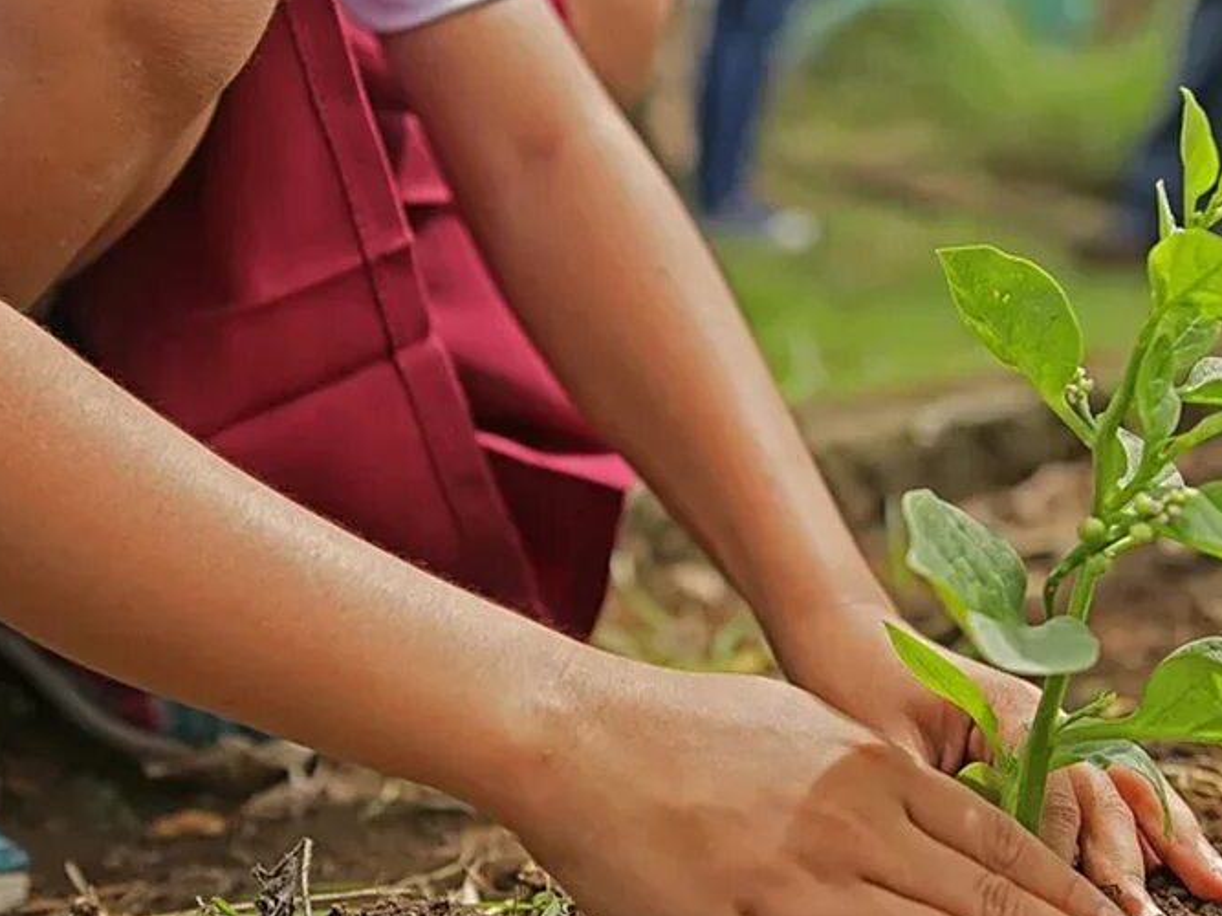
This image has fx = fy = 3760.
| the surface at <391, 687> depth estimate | 90.9 cm |
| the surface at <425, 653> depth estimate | 91.2 cm |
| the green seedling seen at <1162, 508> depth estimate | 88.3 cm |
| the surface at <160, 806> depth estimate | 130.5 cm |
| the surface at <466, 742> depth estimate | 90.8 cm |
